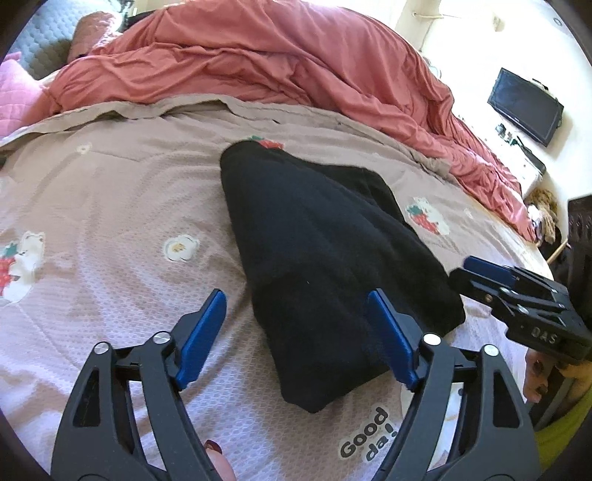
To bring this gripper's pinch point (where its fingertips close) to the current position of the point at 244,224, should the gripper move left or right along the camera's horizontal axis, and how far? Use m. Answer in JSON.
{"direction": "left", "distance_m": 0.038}

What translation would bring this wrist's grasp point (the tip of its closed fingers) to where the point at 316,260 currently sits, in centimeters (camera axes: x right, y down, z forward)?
(1.3, -2.0, 0.5)

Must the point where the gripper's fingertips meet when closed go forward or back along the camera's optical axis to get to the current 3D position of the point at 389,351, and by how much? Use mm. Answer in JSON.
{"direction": "back", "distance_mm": 53}

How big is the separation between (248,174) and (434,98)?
0.799m

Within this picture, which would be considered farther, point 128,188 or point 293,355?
point 128,188

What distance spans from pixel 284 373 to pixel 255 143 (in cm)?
22.6

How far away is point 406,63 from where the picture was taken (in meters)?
0.500

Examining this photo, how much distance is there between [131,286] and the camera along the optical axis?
0.137m

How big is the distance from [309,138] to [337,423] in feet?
1.397

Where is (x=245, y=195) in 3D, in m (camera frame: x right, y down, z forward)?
(-0.040, -0.032, 0.178)

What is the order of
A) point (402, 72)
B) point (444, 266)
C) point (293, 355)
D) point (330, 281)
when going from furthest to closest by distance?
1. point (402, 72)
2. point (444, 266)
3. point (330, 281)
4. point (293, 355)

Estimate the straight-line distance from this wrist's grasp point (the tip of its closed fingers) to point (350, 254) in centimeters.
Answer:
4.6

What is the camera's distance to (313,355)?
105 millimetres

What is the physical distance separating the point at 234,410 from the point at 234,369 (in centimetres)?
2.8

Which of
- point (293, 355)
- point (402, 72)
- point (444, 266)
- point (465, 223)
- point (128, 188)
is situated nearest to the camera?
point (293, 355)

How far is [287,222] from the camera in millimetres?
153

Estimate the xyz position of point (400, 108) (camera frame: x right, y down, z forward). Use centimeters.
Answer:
(32.8, -40.2, 57.9)

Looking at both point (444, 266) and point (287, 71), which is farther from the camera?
point (287, 71)

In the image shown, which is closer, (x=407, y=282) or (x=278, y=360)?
(x=278, y=360)

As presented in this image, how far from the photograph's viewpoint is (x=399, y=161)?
50.1 cm

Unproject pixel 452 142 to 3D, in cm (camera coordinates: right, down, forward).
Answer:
(59.4, -35.4, 65.7)

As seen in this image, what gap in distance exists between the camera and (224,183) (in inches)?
8.17

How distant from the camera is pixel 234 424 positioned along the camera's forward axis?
9.6 cm

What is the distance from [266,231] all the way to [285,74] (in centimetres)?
47.8

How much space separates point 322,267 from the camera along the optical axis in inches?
5.25

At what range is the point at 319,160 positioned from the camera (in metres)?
0.353

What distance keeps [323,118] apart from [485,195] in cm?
62.9
